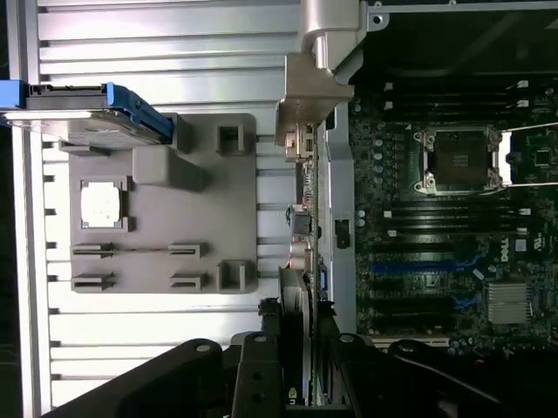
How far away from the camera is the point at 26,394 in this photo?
407 mm

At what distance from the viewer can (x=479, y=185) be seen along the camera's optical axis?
371 mm

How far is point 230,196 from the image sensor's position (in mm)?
391

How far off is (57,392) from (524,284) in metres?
0.56

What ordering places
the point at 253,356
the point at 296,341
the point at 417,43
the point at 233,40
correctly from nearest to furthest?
the point at 253,356 → the point at 296,341 → the point at 417,43 → the point at 233,40

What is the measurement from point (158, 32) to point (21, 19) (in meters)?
0.17

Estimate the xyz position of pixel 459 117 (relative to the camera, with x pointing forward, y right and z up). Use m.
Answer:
(0.371, 0.198, 0.104)

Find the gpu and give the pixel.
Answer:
[306,225]

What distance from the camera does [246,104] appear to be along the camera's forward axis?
0.40m

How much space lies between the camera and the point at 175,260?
393mm

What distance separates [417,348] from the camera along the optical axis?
0.10 meters

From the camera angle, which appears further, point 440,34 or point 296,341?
point 440,34

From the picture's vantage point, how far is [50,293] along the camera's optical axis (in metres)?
0.41

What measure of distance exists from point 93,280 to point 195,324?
0.12 metres

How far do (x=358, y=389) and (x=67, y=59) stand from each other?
1.569ft

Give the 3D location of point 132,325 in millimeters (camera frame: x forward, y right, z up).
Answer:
(403, -173, -133)

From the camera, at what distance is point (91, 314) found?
15.98 inches

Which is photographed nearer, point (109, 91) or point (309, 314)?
point (309, 314)
